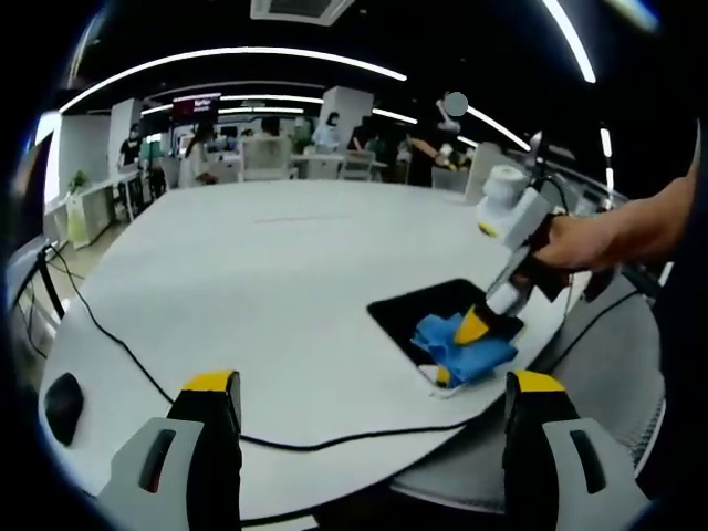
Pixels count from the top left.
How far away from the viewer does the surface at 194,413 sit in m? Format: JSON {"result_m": 0.06}
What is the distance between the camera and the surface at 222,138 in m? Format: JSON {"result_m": 2.24}
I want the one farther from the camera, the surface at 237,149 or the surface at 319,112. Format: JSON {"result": "surface at 319,112"}
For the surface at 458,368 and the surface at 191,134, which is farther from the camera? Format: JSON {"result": "surface at 191,134"}
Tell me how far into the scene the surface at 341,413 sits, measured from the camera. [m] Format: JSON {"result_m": 0.18}
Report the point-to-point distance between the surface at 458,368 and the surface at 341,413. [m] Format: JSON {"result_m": 0.13}
